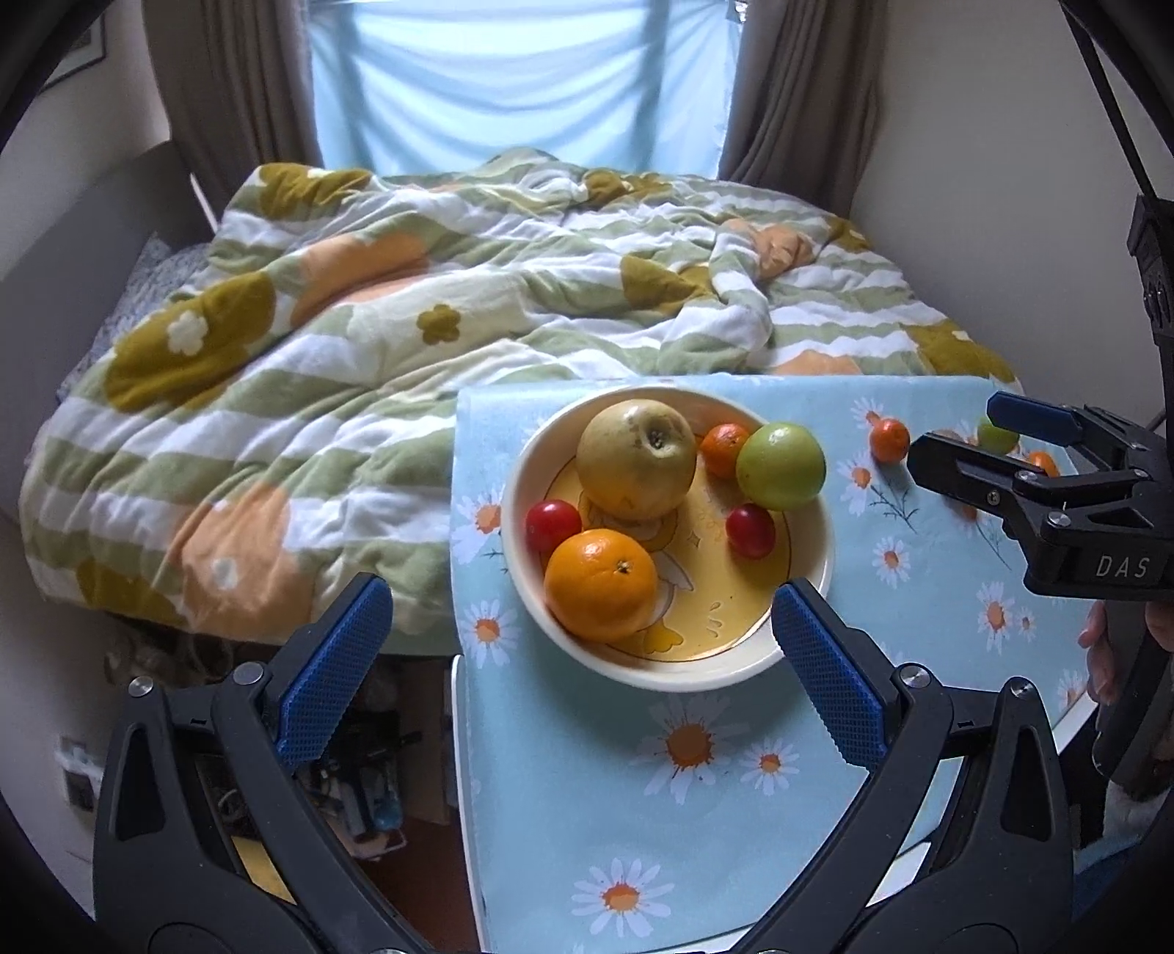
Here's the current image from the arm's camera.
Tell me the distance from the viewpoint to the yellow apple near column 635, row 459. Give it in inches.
9.4in
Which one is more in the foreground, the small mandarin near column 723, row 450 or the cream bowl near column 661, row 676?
The cream bowl
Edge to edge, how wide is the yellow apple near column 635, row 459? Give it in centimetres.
7.0cm
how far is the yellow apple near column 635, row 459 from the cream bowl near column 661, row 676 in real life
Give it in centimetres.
11.3cm
